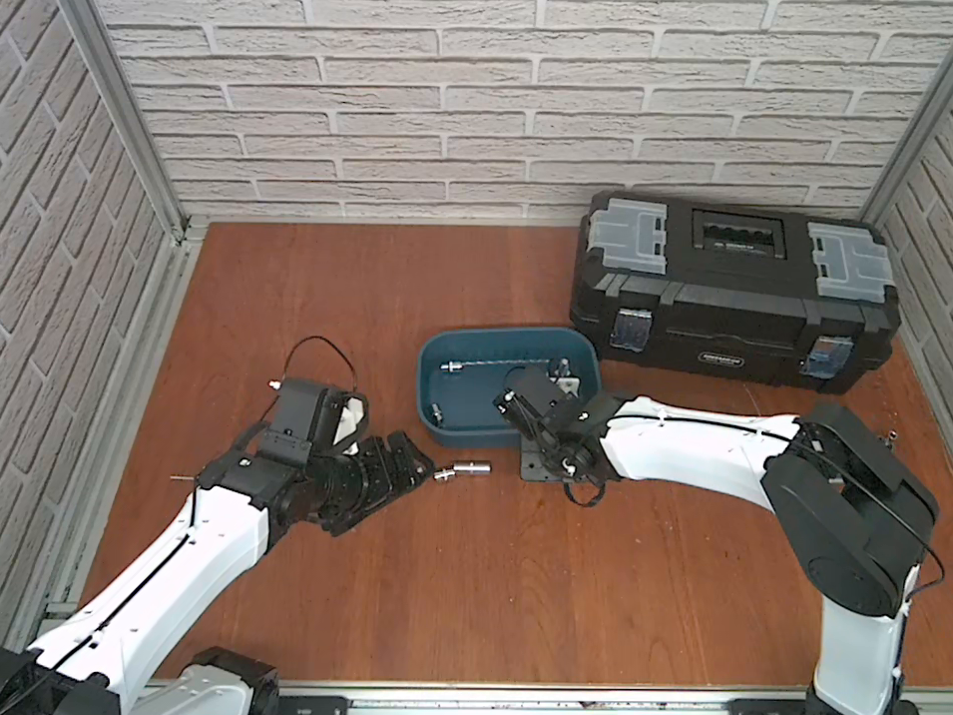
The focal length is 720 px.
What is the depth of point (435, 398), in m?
1.006
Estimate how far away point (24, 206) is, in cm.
85.9
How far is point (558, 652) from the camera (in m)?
0.814
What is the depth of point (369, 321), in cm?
110.4
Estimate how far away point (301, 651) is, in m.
0.817
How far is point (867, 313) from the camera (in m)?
0.899
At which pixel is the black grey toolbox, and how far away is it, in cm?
(814, 286), 91.8 cm
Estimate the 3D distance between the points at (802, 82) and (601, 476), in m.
0.705
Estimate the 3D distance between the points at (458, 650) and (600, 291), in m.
0.458
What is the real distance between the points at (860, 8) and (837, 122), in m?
0.192
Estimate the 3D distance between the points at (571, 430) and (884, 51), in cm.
74.9
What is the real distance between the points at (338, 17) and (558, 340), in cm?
53.3
